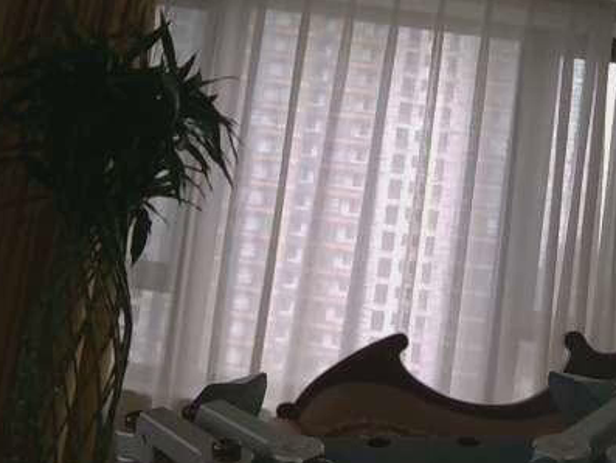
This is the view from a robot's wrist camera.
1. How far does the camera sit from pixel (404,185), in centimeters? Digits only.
248.4
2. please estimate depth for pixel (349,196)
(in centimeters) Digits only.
250.0
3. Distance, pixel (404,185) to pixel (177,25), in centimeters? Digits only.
116.2
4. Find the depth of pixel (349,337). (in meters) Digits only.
2.433
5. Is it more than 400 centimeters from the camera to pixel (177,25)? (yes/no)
no
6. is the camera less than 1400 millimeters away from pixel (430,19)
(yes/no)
no
